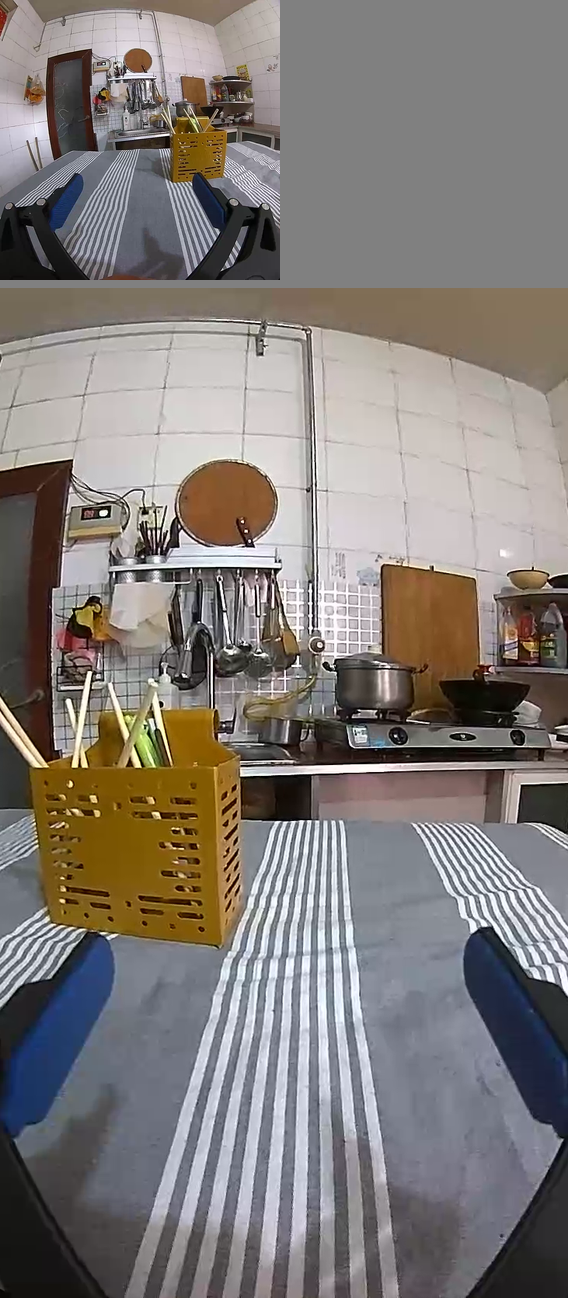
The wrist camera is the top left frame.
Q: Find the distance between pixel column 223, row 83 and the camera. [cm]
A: 162.9cm.
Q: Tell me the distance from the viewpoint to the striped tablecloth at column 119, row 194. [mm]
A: 290mm.
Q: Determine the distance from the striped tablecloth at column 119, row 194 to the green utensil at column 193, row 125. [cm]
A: 25.9cm.
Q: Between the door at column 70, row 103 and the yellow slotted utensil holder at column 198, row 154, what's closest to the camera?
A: The yellow slotted utensil holder.
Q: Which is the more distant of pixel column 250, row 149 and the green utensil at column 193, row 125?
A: Pixel column 250, row 149.
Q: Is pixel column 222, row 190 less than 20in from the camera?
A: Yes.
